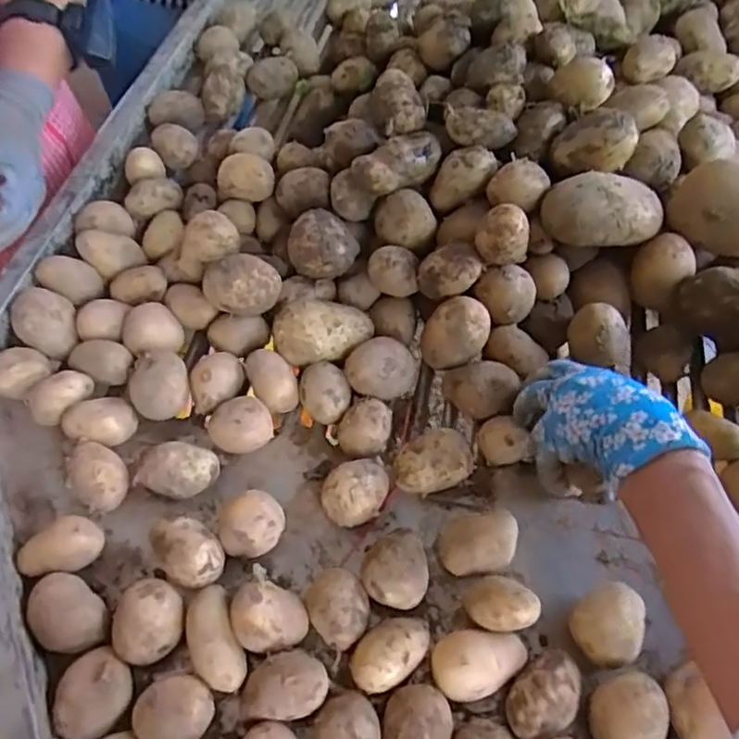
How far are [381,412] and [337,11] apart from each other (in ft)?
2.21

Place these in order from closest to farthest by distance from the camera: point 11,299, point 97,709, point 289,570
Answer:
point 97,709 < point 289,570 < point 11,299

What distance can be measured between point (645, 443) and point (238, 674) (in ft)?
1.06

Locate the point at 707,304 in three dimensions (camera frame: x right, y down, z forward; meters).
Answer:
(0.296, -0.057, 0.557)

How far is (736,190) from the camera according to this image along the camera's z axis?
555mm

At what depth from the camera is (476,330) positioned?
566 millimetres

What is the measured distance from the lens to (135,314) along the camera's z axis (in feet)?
1.97

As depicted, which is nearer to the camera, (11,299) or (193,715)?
(193,715)

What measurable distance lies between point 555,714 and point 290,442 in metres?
0.30

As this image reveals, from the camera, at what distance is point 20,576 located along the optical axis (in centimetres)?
48.6

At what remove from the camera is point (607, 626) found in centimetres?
46.1

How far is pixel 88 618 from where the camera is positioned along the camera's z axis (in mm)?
466

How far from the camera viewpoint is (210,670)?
44.7 cm

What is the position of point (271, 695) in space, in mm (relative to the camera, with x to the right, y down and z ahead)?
(-67, 223, 434)

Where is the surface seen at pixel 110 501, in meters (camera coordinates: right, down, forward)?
(-0.215, 0.110, 0.528)

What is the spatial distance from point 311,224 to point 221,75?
0.34 m

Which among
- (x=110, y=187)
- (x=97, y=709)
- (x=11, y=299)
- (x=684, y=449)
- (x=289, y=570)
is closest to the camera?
(x=684, y=449)

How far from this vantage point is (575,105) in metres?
0.62

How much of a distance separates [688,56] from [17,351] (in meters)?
0.82

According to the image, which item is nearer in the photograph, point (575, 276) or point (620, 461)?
point (620, 461)

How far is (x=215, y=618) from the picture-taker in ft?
1.52

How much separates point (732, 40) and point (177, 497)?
0.86 m

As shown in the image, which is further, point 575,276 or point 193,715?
point 575,276
